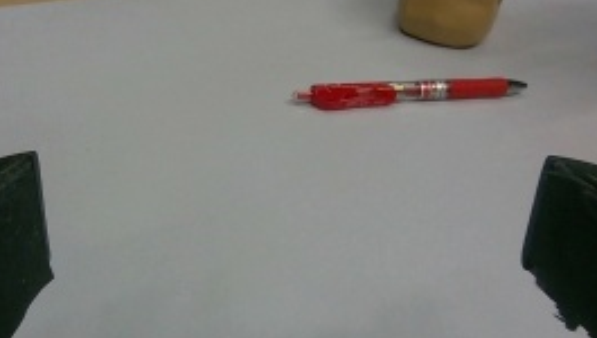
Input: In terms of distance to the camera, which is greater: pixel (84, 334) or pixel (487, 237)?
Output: Pixel (487, 237) lies farther out.
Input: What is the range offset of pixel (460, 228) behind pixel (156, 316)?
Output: Just about 54 millimeters.
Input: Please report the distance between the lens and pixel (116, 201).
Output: Roughly 218 millimeters from the viewpoint.
